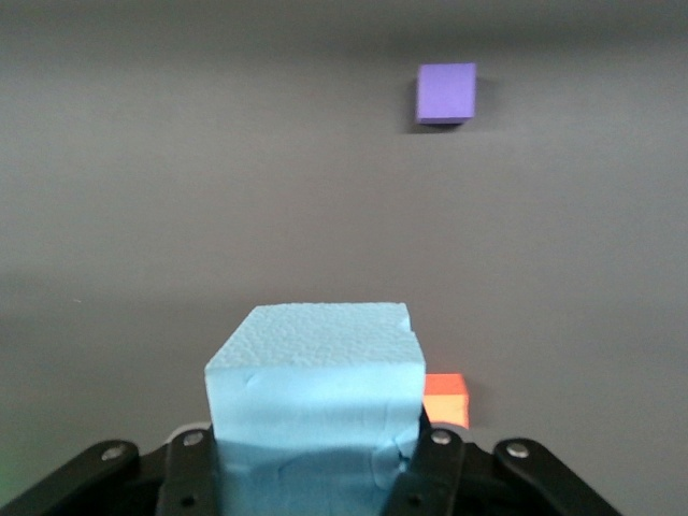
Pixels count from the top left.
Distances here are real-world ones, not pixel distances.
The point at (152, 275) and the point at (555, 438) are 644 mm apart.
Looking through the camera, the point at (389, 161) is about 554 mm away.
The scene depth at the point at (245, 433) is 117 mm.
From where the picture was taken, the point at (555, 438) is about 603 mm away.
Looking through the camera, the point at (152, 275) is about 625 mm away.
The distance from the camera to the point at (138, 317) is 642 mm.
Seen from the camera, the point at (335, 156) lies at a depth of 560 mm.
